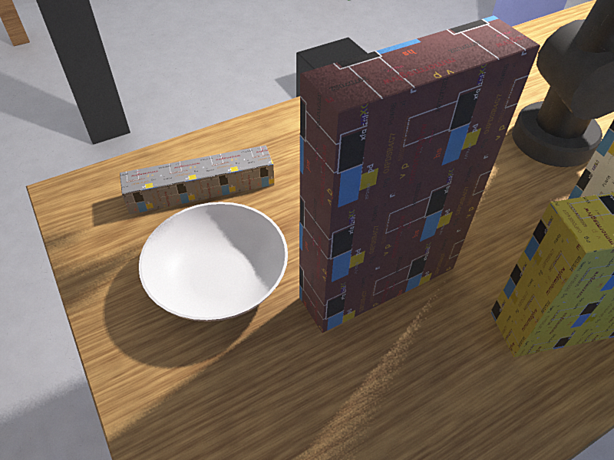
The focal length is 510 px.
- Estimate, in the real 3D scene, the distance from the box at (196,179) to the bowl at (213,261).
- ~0.114 meters
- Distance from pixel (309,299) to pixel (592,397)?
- ~0.301 meters
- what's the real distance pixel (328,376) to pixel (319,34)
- ~2.297 meters
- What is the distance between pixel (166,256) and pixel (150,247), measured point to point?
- ~0.023 meters
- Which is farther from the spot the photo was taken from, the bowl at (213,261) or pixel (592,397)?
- the bowl at (213,261)
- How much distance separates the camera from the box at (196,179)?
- ~0.655 meters
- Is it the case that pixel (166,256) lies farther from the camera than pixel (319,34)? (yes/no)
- no
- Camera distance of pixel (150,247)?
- ~0.586 meters
